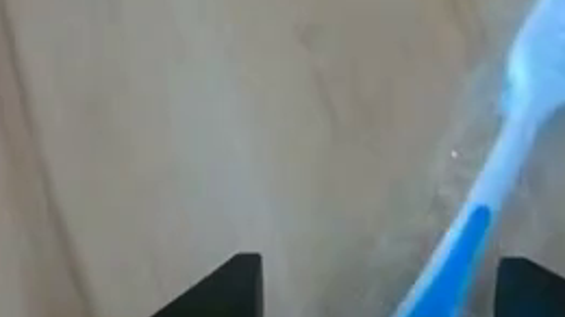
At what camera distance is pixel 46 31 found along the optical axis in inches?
5.39

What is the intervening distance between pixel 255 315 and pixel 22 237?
0.050 metres

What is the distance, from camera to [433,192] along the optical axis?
0.123 metres

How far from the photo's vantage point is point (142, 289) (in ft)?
0.395

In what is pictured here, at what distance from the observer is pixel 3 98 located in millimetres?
133

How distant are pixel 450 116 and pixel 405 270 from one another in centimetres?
3.0

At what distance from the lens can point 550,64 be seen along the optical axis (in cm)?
12.7

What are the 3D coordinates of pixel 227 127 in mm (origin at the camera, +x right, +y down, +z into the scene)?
(-10, -6, 129)

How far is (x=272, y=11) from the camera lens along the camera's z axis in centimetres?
13.5

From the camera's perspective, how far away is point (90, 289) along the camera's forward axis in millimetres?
121

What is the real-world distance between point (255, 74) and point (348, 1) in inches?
0.92

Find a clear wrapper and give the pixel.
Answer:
(487, 216)

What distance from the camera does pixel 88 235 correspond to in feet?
0.407

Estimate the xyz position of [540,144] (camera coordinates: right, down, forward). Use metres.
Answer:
(0.046, -0.002, 0.124)
